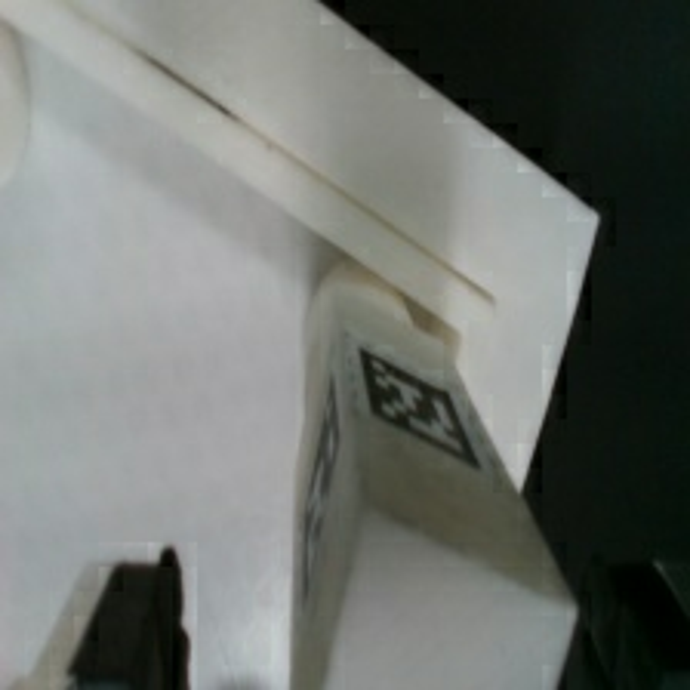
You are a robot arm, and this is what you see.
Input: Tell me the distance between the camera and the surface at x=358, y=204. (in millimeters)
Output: 117
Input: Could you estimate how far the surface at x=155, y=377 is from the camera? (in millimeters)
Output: 147
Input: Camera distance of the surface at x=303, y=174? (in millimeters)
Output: 115
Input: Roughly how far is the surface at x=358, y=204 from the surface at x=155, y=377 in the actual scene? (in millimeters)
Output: 72
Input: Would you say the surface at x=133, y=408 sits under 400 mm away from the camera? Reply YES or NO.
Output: YES
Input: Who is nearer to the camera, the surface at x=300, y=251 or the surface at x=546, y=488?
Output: surface at x=300, y=251
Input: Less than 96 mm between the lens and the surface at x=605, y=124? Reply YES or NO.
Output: NO
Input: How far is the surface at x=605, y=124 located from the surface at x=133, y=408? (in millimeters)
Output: 150
